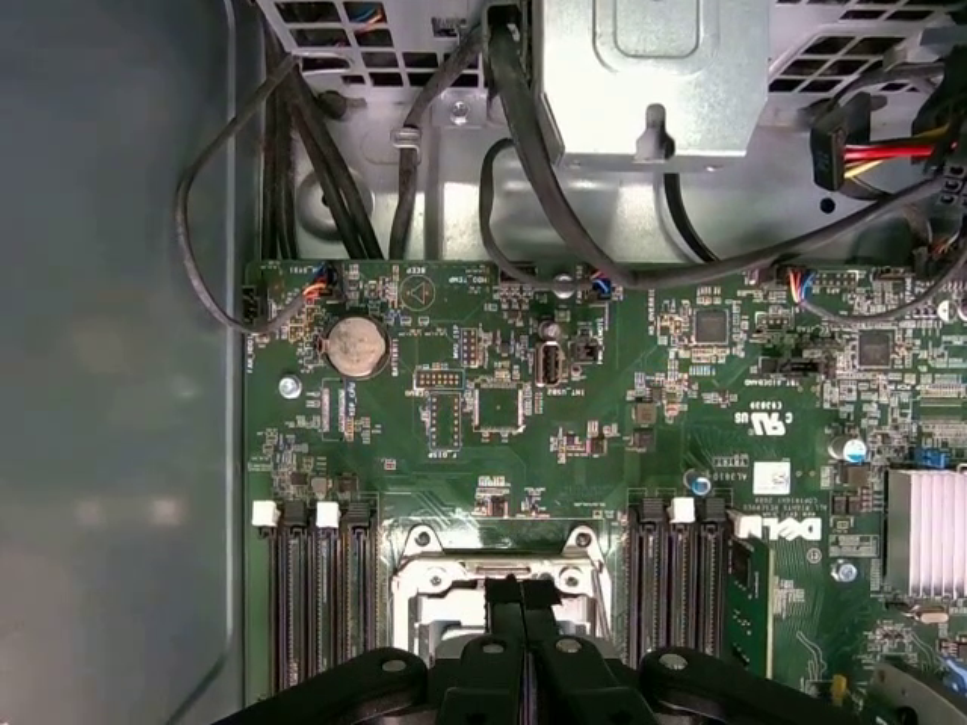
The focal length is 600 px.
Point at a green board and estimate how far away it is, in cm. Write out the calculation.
Pixel: (716, 381)
Edges: (247, 463), (884, 488)
Size in pixels = √((884 - 247)² + (488 - 463)²) = 637 px
Actual size ≈ 22.5 cm
Distance from the camera = focal length · actual size / size in pixels = 600 · 22.5 / 637 = 21.2 cm
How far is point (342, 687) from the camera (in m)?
0.096
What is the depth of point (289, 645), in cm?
20.6
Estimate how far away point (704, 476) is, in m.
0.209
